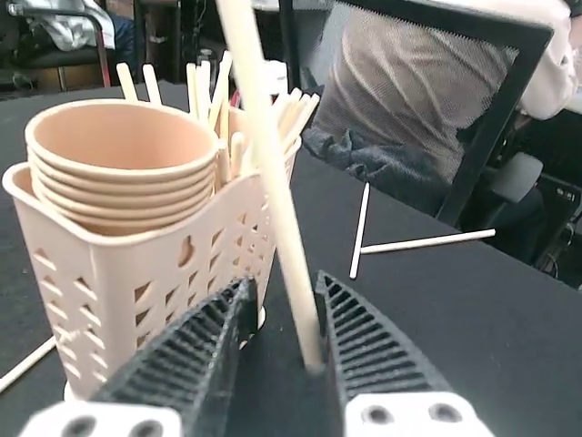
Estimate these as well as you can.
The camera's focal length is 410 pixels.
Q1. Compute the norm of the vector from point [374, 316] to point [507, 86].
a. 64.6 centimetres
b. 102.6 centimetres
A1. a. 64.6 centimetres

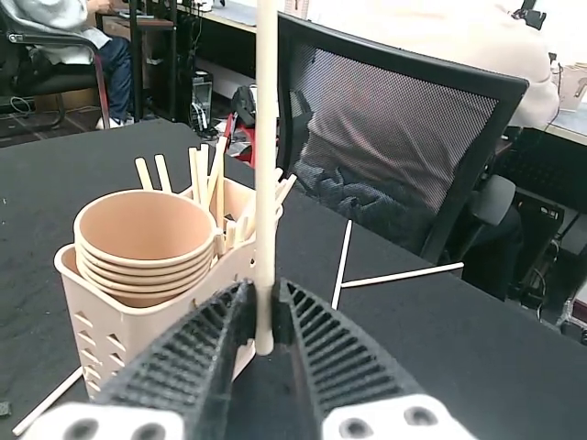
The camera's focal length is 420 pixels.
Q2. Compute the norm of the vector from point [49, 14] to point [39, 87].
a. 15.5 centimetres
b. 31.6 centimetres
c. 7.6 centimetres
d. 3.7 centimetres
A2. b. 31.6 centimetres

